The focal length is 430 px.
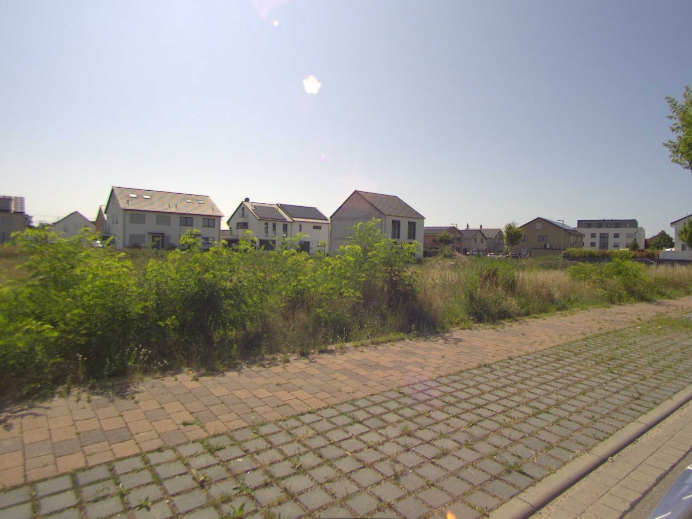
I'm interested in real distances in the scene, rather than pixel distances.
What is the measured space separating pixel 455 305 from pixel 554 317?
7.79 ft

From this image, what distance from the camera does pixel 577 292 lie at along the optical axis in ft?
39.6

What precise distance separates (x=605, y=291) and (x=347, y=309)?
8.93 meters

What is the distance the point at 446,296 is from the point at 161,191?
68.3 m

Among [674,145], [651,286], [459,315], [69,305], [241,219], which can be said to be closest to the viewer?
[69,305]

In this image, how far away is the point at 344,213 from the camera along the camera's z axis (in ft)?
207

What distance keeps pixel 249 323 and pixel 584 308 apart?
830 cm

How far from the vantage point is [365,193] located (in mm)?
61011

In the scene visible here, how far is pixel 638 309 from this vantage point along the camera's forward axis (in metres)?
10.7

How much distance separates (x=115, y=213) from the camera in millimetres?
63719

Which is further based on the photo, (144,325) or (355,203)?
(355,203)

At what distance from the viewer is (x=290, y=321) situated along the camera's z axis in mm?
6852

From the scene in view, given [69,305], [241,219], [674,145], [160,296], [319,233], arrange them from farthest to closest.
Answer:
[319,233]
[241,219]
[674,145]
[160,296]
[69,305]

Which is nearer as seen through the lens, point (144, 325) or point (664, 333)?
point (144, 325)

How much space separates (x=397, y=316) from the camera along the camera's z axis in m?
7.15

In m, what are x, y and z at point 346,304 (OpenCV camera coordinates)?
(0.01, 0.71, 7.16)

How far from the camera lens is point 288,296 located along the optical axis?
25.6 feet

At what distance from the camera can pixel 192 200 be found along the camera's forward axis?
226 ft

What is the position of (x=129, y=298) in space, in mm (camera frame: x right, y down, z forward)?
(-2687, 464, 5416)

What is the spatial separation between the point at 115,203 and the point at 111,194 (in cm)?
327

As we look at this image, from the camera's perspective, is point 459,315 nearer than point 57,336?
No

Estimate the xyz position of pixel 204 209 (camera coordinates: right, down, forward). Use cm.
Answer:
(-2236, -771, 6832)

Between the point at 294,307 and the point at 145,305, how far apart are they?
296cm
